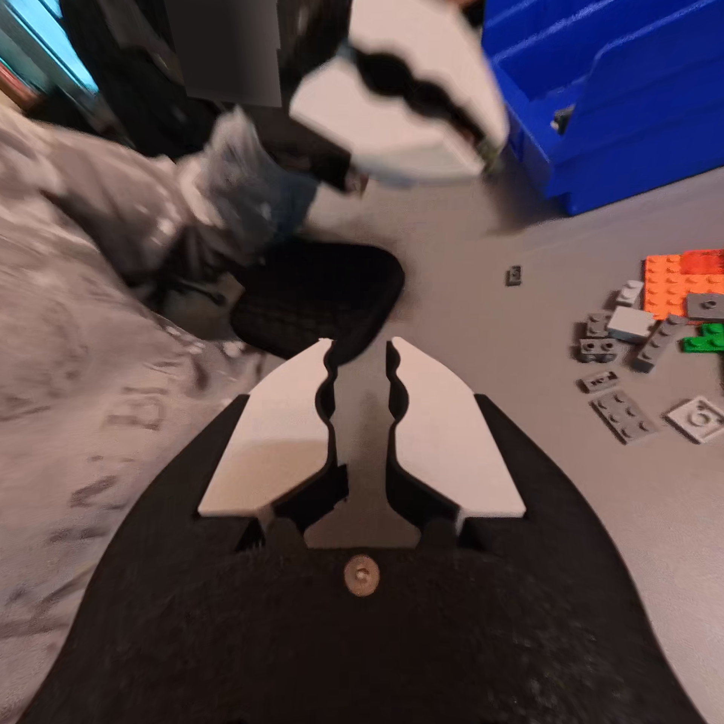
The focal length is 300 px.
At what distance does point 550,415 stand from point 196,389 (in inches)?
8.87

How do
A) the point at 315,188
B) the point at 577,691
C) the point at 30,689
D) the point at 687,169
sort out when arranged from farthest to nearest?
1. the point at 315,188
2. the point at 687,169
3. the point at 30,689
4. the point at 577,691

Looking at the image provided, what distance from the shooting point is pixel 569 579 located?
5.2 cm

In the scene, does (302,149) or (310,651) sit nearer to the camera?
(310,651)

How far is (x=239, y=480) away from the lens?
0.225ft

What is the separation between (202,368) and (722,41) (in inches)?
13.62

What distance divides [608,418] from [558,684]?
15.1cm

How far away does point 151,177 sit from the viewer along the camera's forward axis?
29.0 centimetres

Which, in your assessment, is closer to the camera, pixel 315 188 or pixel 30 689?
pixel 30 689

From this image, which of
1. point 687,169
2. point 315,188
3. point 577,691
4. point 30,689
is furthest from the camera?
point 315,188

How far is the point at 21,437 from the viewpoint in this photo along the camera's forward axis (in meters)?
0.147

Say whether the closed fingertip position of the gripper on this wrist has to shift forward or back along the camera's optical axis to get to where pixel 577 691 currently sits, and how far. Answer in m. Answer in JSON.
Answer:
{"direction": "back", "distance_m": 0.105}

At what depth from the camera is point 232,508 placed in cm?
6.3

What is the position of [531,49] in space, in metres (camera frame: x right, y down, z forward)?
(0.159, -0.293, 0.284)

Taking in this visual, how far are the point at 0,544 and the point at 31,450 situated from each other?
4.0 cm

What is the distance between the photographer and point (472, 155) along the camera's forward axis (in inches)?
4.78

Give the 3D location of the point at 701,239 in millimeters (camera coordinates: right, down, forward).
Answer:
(202, -73, 181)

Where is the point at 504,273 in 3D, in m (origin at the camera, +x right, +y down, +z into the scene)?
(0.106, -0.065, 0.225)

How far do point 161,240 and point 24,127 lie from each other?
0.107m

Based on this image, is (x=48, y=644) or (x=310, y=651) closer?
(x=310, y=651)

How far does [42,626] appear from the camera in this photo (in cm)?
13.5

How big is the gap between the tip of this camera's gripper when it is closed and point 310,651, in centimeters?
11.3

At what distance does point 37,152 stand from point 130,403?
8.30 inches

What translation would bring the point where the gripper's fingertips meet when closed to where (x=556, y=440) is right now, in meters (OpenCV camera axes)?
(0.102, 0.050, 0.015)

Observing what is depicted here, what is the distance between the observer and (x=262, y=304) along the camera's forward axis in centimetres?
29.7

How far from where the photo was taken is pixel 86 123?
1.439 meters

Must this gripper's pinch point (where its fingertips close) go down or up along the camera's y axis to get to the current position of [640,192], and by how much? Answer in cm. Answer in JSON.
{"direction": "up", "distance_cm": 11.0}
